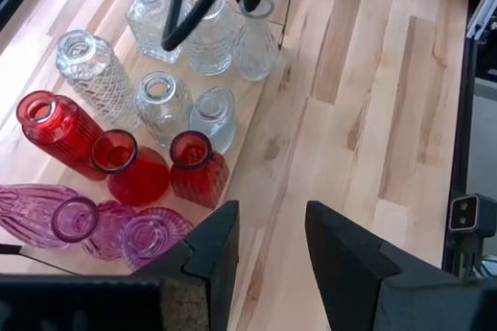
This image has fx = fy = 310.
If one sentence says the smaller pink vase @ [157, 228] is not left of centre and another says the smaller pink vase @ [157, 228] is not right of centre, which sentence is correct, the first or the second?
The second

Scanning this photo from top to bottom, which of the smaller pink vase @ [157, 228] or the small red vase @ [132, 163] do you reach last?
The smaller pink vase

